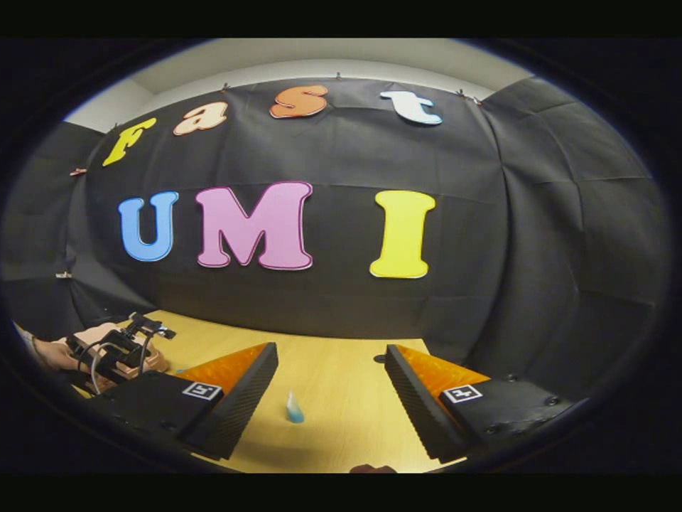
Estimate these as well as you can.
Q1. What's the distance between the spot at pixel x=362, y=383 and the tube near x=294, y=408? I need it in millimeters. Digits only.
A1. 215

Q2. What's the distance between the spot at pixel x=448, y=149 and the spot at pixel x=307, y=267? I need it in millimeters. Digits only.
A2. 612

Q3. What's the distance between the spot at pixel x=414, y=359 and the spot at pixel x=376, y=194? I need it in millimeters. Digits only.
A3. 515

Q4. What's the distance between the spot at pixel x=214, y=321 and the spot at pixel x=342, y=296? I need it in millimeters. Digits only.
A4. 506

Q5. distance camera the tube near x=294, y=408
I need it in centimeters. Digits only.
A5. 27.6

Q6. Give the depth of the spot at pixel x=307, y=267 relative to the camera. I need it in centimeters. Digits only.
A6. 59.6

